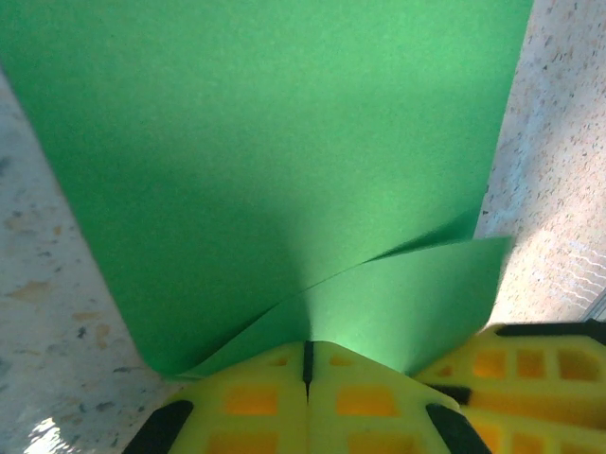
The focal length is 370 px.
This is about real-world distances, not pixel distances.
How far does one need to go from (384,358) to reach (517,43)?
9.9 centimetres

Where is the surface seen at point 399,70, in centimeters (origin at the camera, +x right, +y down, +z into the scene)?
(2.0, -3.2, 7.5)

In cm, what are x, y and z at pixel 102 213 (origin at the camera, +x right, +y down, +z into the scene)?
(-2.8, -0.2, 5.1)

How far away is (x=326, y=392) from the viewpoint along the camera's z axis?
0.066 meters

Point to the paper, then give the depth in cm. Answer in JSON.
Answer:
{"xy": [266, 142], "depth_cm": 6.4}

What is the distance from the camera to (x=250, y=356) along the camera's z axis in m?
0.081

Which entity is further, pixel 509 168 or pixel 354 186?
pixel 509 168

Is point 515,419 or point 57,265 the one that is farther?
point 515,419

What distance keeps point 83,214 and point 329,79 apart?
1.79 inches

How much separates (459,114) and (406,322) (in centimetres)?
6.4

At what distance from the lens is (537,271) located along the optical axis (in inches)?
7.97

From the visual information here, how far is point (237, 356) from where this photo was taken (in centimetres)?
7.8

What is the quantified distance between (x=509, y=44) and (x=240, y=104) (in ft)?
0.260

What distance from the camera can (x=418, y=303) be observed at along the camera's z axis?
11.8 cm

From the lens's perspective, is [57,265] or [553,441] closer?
[57,265]

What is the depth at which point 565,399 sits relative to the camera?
0.100m

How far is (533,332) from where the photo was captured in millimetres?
122

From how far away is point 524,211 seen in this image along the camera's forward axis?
0.153 metres
